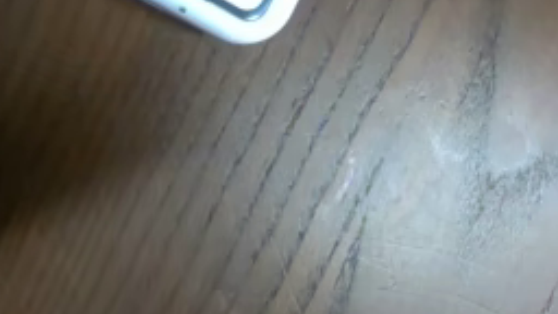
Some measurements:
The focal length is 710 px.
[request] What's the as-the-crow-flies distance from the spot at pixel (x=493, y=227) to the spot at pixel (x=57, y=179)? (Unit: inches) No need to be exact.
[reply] A string stretched from the spot at pixel (x=493, y=227) to the spot at pixel (x=57, y=179) would measure 5 inches.
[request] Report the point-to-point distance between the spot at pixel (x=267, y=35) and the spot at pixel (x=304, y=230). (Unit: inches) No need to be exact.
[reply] From the spot at pixel (x=267, y=35) to the spot at pixel (x=304, y=230) it is 2 inches.
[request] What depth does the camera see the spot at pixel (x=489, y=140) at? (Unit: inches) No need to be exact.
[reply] Along the camera's viewing axis, the spot at pixel (x=489, y=140) is 8 inches out.
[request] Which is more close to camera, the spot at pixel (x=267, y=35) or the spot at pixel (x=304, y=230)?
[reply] Of the spot at pixel (x=267, y=35) and the spot at pixel (x=304, y=230), the lower depth value goes to the spot at pixel (x=267, y=35).
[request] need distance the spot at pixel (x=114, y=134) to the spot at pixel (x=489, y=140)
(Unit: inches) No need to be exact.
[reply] The vector from the spot at pixel (x=114, y=134) to the spot at pixel (x=489, y=140) has a length of 4 inches.
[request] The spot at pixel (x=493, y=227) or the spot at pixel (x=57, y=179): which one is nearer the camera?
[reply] Between the spot at pixel (x=493, y=227) and the spot at pixel (x=57, y=179), the lens is nearest to the spot at pixel (x=57, y=179).
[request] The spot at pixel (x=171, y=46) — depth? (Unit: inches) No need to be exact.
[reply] The camera sees the spot at pixel (x=171, y=46) at a depth of 7 inches.
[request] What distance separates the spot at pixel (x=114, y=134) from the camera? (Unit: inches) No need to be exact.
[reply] In this image, the depth of the spot at pixel (x=114, y=134) is roughly 7 inches.
